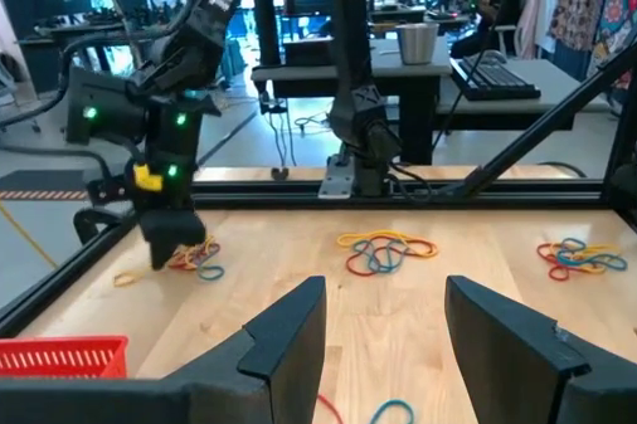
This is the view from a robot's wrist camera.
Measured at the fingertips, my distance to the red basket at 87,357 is 33.9 cm.
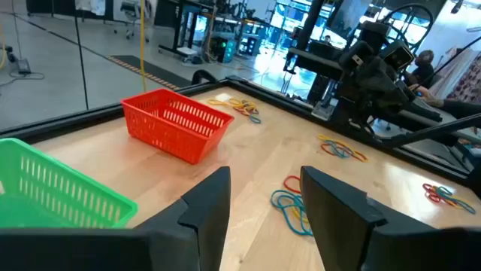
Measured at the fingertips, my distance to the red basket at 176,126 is 25.4 cm.
